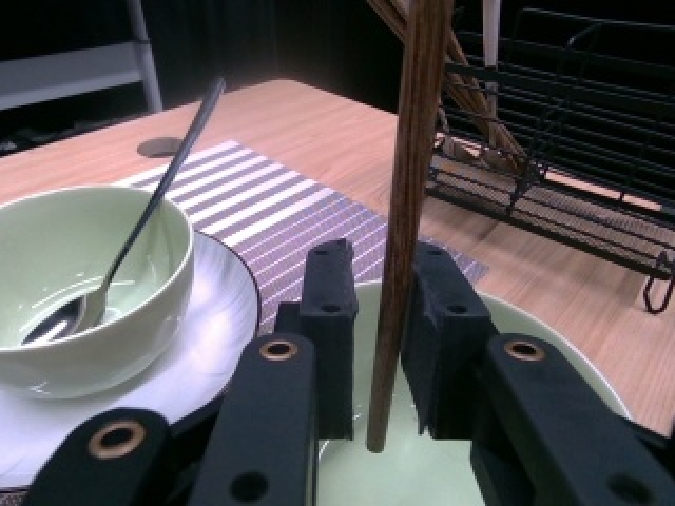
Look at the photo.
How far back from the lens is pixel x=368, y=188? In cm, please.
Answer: 41.4
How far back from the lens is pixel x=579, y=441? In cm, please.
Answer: 5.3
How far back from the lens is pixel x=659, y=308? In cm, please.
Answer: 30.1
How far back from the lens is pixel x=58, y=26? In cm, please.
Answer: 166.2
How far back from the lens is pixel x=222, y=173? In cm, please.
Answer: 42.5
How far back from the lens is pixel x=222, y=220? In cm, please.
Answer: 36.5
